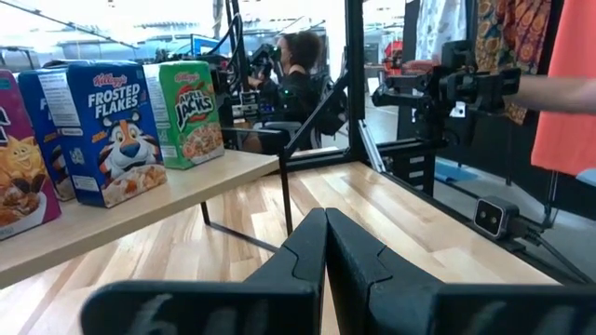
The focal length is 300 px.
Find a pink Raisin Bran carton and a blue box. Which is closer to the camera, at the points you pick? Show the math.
Pink Raisin Bran carton: at (30, 207), depth ≈ 24.8 cm
Blue box: at (48, 139), depth ≈ 28.1 cm
Comparison: 24.8 < 28.1
Answer: pink Raisin Bran carton
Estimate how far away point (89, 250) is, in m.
0.227
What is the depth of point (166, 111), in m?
0.346
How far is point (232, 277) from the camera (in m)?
0.400
